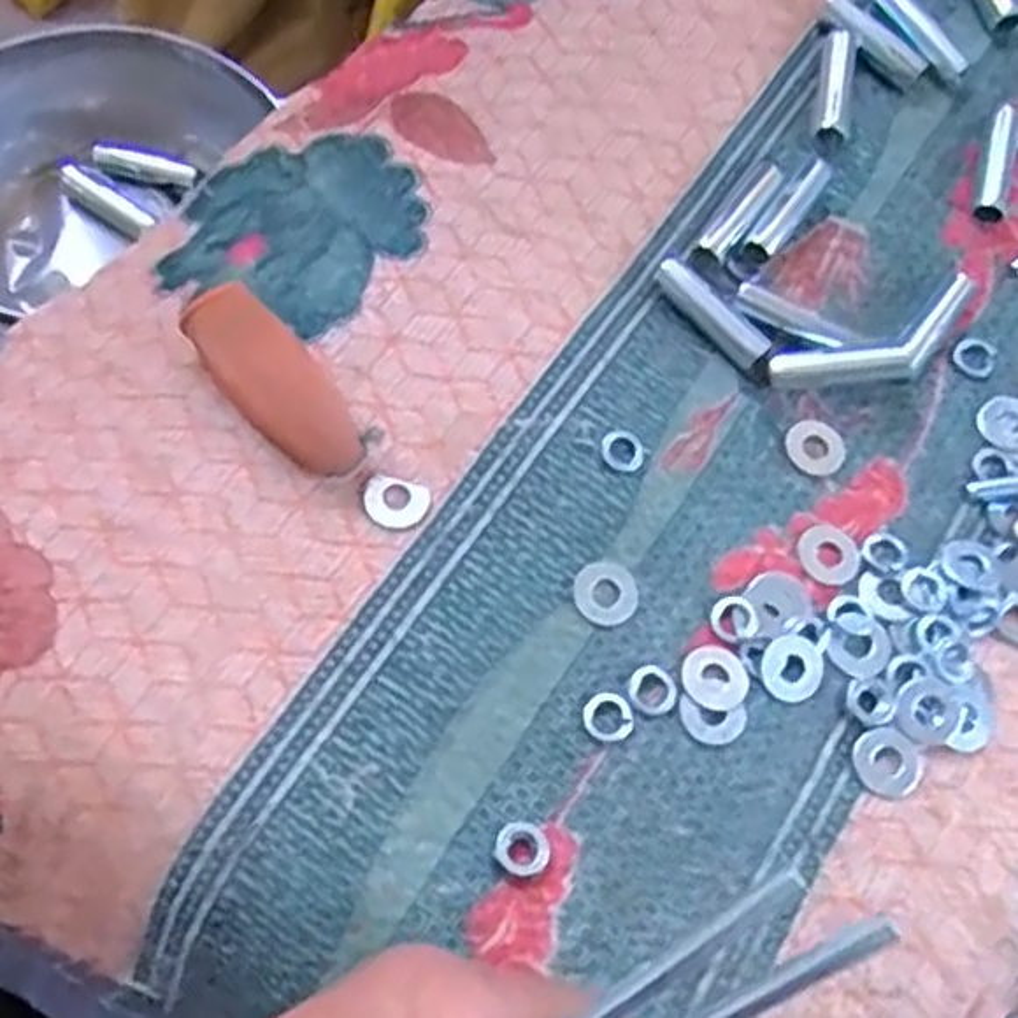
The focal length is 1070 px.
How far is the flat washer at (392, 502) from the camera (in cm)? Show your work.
Edge pixels: (361, 502), (431, 502)
Real span ≈ 2.0 cm
Span in pixels = 431 − 361 = 70 px
Depth = focal length × real span ÷ span in pixels = 1070 × 2.0 ÷ 70 = 30.6 cm
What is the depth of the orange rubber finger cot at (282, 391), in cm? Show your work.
Edge pixels: (198, 296), (351, 470)
Real span ≈ 6.7 cm
Span in pixels = √((351 − 198)² + (470 − 296)²) = 232 px
Depth = focal length × real span ÷ span in pixels = 1070 × 6.7 ÷ 232 = 30.9 cm
